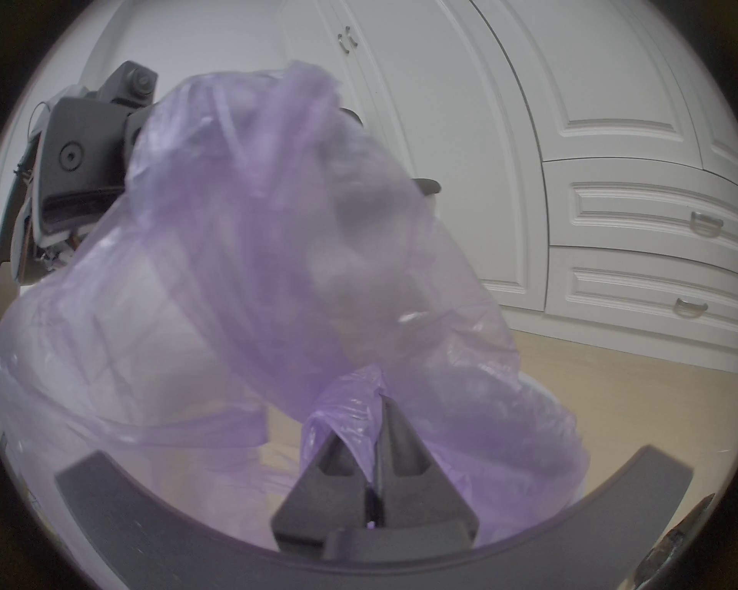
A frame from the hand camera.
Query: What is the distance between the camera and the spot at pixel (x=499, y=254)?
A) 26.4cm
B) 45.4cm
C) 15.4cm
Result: B
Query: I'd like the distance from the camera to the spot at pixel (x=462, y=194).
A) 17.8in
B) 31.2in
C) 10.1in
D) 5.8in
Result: A
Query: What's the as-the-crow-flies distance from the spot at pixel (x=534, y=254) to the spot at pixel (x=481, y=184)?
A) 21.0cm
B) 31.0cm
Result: A
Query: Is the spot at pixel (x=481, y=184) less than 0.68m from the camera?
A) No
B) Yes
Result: B
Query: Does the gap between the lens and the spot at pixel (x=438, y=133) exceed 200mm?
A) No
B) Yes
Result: B
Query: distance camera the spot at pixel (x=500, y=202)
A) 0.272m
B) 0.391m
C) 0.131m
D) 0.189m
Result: B
